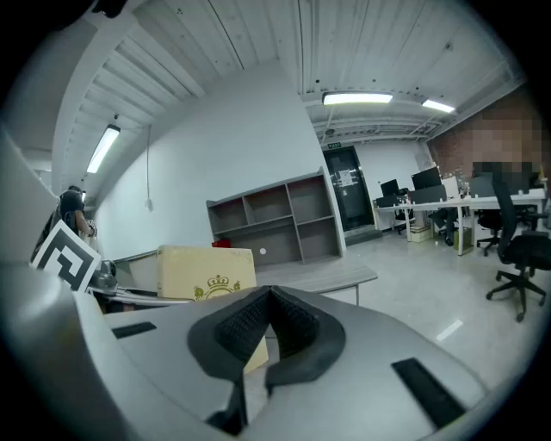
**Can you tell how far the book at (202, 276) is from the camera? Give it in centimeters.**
Roughly 15.8cm.

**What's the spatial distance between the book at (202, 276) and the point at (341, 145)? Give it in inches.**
The distance is about 159.5in.

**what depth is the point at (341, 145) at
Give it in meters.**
Roughly 3.039m from the viewpoint.

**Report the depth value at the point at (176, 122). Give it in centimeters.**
Depth: 112.2cm.

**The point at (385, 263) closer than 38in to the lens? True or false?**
false

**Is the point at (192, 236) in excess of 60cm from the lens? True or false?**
true

